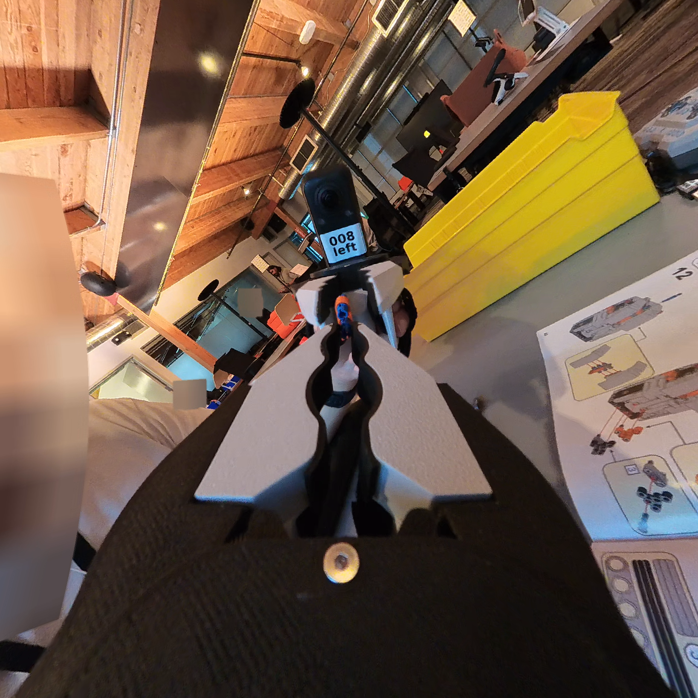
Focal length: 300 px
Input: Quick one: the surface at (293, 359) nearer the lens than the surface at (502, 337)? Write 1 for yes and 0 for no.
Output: 1
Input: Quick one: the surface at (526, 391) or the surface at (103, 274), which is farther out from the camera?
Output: surface at (103, 274)
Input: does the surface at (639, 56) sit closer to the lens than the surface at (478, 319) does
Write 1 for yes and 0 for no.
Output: 0
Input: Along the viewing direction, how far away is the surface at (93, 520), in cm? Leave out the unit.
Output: 32.1
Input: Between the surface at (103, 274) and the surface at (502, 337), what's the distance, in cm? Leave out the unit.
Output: 564.2
